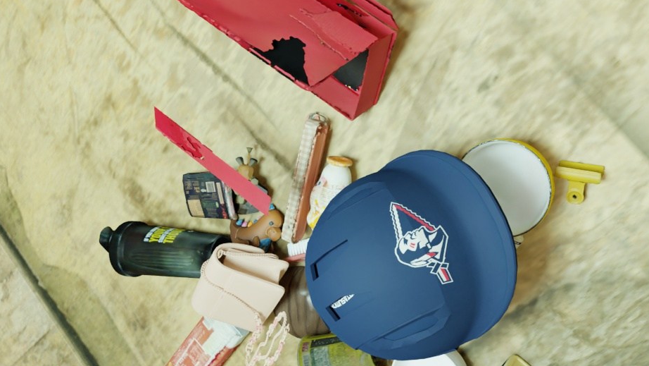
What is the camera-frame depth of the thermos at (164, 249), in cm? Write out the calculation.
Edges: (99, 239), (230, 241)
Actual size parallel to the image plane ~ 21.7 cm
Size in pixels = sqrt((230 - 99)**2 + (241 - 239)**2) = 131 px
Focal length ~ 650 px
Depth = focal length * actual size / size in pixels = 650 * 21.7 / 131 = 107.7 cm
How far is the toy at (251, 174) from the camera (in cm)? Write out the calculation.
Edges: (250, 147), (248, 215)
Actual size parallel to the image plane ~ 10.3 cm
Size in pixels = sqrt((250 - 248)**2 + (215 - 147)**2) = 68 px
Depth = focal length * actual size / size in pixels = 650 * 10.3 / 68 = 98.5 cm
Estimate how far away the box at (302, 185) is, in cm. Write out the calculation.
Edges: (320, 114), (290, 243)
Actual size parallel to the image plane ~ 18.8 cm
Size in pixels = sqrt((320 - 290)**2 + (243 - 114)**2) = 132 px
Depth = focal length * actual size / size in pixels = 650 * 18.8 / 132 = 92.6 cm
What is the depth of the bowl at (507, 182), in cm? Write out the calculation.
Edges: (484, 141), (538, 223)
Actual size parallel to the image plane ~ 11.8 cm
Size in pixels = sqrt((538 - 484)**2 + (223 - 141)**2) = 98 px
Depth = focal length * actual size / size in pixels = 650 * 11.8 / 98 = 78.3 cm
